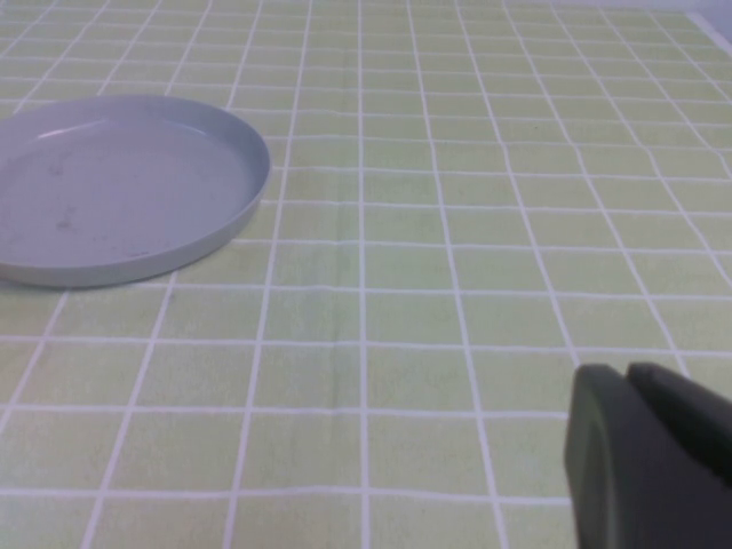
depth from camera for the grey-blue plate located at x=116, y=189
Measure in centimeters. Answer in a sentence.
The depth of the grey-blue plate located at x=116, y=189 is 41.6 centimeters.

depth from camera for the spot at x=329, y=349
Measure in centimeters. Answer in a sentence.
The depth of the spot at x=329, y=349 is 32.1 centimeters.

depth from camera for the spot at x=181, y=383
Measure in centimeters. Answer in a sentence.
The depth of the spot at x=181, y=383 is 30.2 centimeters.

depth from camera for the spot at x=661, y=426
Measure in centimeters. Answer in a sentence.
The depth of the spot at x=661, y=426 is 9.4 centimeters.

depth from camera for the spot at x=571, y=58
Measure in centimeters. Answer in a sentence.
The depth of the spot at x=571, y=58 is 61.0 centimeters.

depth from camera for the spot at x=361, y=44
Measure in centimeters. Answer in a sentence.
The depth of the spot at x=361, y=44 is 62.1 centimeters.

